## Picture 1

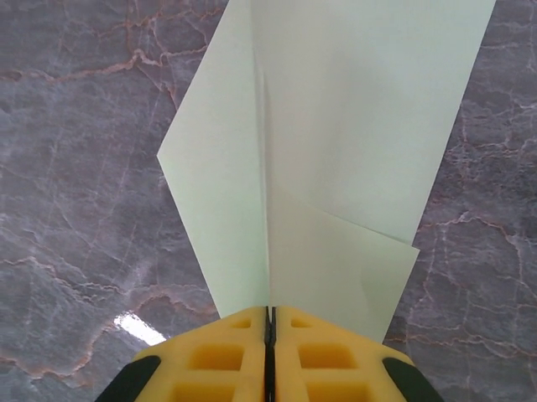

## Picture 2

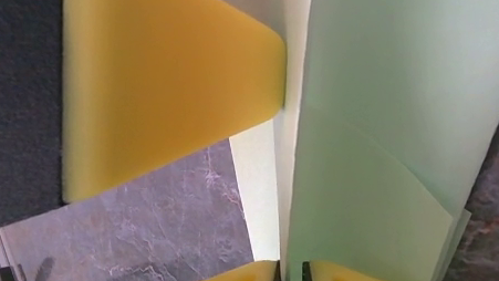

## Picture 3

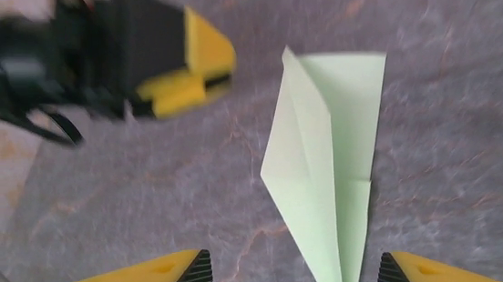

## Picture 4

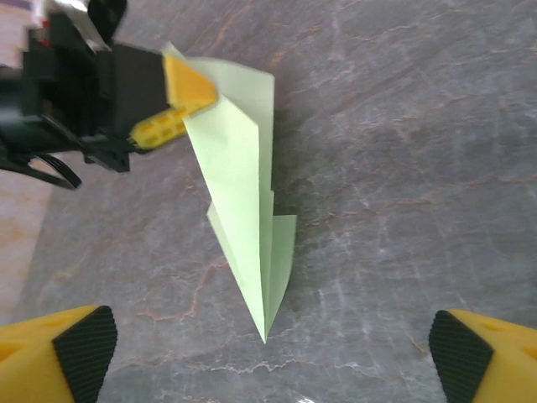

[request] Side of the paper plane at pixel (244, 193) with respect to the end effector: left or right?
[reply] left
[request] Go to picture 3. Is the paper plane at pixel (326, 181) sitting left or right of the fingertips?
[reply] right
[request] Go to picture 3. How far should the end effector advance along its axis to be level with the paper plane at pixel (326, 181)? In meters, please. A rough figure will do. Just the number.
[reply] 0.14
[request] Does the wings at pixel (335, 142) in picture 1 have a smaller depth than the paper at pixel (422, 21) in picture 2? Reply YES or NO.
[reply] NO.
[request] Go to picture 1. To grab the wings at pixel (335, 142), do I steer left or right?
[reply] right
